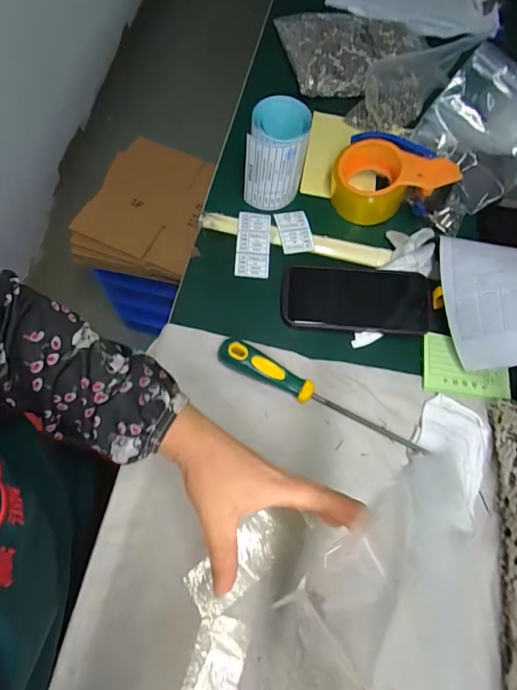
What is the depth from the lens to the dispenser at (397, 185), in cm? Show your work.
Edge pixels: (340, 217), (447, 158)
True span parallel to the image plane ≈ 15.5 cm
Span in pixels = √((447 − 340)² + (217 − 158)²) = 122 px
Focal length ≈ 410 px
Distance from the camera = focal length × true span ÷ span in pixels = 410 × 15.5 ÷ 122 = 52.1 cm
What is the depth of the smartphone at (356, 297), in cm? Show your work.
Edge pixels: (281, 295), (432, 306)
True span parallel to the image plane ≈ 17.8 cm
Span in pixels = √((432 − 281)² + (306 − 295)²) = 151 px
Distance from the camera = focal length × true span ÷ span in pixels = 410 × 17.8 ÷ 151 = 48.3 cm
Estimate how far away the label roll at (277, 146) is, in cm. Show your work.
Edge pixels: (285, 95), (264, 212)
True span parallel to the image plane ≈ 14.4 cm
Span in pixels = √((285 − 264)² + (212 − 95)²) = 119 px
Distance from the camera = focal length × true span ÷ span in pixels = 410 × 14.4 ÷ 119 = 49.6 cm
